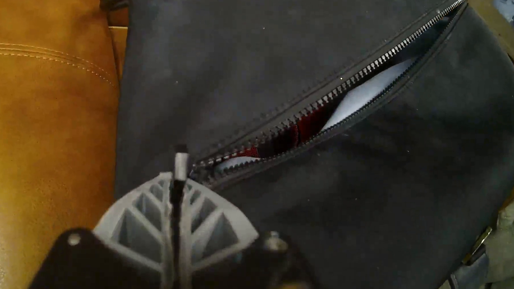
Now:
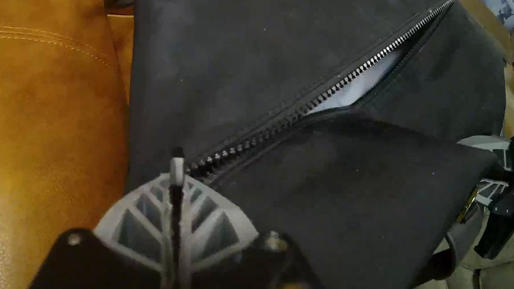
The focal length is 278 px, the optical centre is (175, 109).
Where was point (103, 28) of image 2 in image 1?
[103, 43]
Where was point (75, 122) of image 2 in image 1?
[65, 138]
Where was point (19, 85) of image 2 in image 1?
[12, 101]
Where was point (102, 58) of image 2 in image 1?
[98, 73]
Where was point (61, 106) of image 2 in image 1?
[52, 122]
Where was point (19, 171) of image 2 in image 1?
[7, 186]
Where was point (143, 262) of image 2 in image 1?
on the gripper
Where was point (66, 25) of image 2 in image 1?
[63, 41]
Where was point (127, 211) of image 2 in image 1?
on the gripper
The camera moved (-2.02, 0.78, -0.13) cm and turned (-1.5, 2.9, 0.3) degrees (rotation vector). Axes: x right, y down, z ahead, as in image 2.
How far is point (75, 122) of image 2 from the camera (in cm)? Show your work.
Match in image 1: (65, 138)
Lens distortion: small
Corrected for the turn = (65, 138) rotated by (1.5, -2.9, -0.3) degrees = (49, 132)
Disparity in x = 49 - 75 = -26 px
Pixels from centre = 49 - 175 = -126 px
Depth = (focal length * move right - pixels from centre * move ahead) / disparity = (278 * (-2.02) - (-126) * (-0.13)) / (-26) = (-561.56 - 16.38) / (-26) = -577.94 / (-26) = 22.2 cm
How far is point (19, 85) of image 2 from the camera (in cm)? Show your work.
Match in image 1: (12, 101)
Lens distortion: too large to triangulate
Estimated depth ~ 20.8 cm
